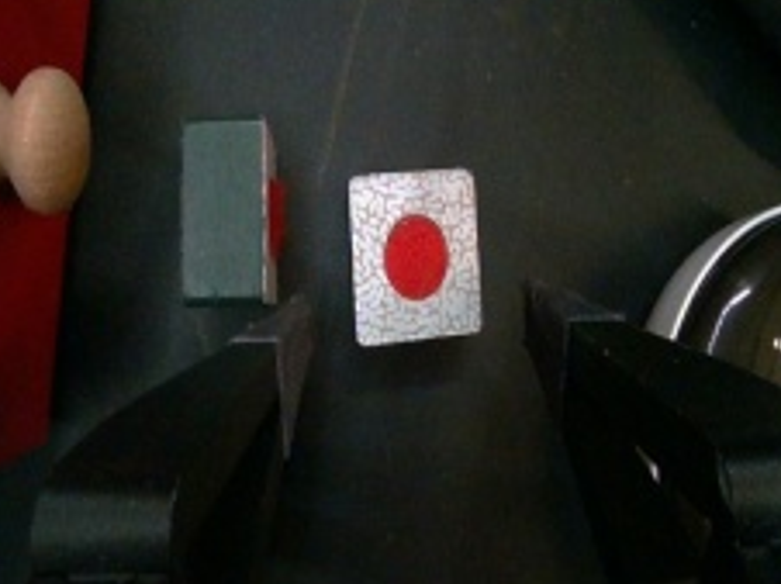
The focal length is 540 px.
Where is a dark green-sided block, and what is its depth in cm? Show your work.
Position in the image: (229, 205)
Opposite edges: (181, 210), (267, 210)
Apparent size = 267 - 181 = 86 px
Actual size ~ 2.2 cm
Distance from the camera = focal length * actual size / apparent size = 540 * 2.2 / 86 = 13.8 cm
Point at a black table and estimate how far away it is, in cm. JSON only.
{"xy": [603, 95], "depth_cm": 19.0}
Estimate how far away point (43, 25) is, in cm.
13.9
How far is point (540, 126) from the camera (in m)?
0.187
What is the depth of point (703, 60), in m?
0.195
